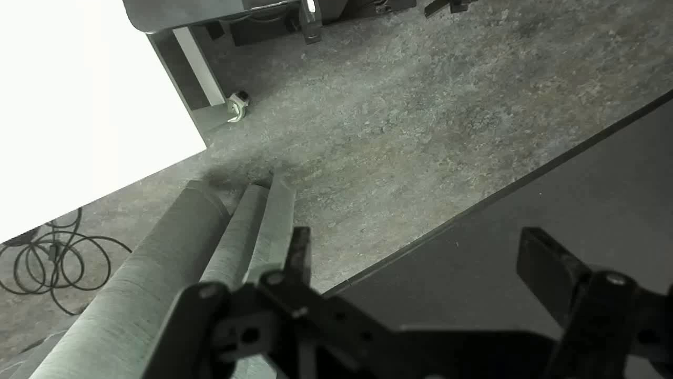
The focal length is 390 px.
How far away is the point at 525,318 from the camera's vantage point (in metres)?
1.830

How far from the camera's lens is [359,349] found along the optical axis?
0.081 meters

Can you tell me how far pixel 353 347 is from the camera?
82 millimetres

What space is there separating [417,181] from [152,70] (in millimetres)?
1222

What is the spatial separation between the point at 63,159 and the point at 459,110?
4.417 ft

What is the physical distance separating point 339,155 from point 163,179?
0.699m

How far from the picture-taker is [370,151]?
1.566m

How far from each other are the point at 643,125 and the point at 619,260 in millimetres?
613

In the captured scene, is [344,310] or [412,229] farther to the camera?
[412,229]

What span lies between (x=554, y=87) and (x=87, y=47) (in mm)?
1628

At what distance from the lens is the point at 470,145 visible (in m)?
1.607

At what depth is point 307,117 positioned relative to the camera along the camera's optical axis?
1.494 metres

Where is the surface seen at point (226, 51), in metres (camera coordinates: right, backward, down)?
(-0.396, -1.381, -0.496)

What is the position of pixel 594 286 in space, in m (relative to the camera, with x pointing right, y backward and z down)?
(0.072, -0.109, 0.027)

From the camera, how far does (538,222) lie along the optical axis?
1724mm

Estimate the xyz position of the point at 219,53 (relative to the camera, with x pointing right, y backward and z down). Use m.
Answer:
(-0.420, -1.379, -0.488)

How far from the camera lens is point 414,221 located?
5.535ft

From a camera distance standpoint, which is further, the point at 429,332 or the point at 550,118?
the point at 550,118

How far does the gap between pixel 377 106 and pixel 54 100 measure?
1.117 m

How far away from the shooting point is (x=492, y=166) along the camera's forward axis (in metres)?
1.649

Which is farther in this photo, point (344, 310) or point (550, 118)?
point (550, 118)
